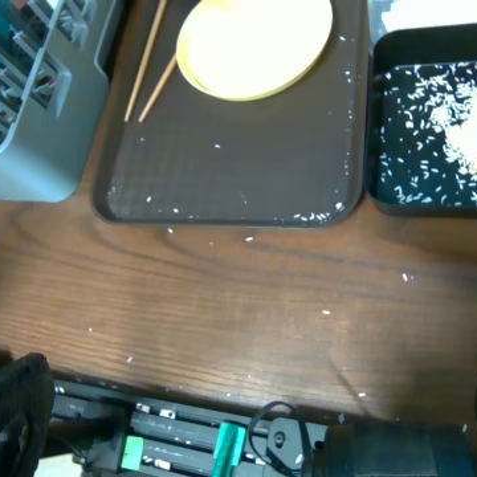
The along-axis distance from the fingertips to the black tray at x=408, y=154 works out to 0.328 m.
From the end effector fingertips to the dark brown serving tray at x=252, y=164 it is 0.370 m.
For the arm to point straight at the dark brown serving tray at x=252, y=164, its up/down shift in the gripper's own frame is 0.047 m down.
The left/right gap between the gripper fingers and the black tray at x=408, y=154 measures 0.139 m right.
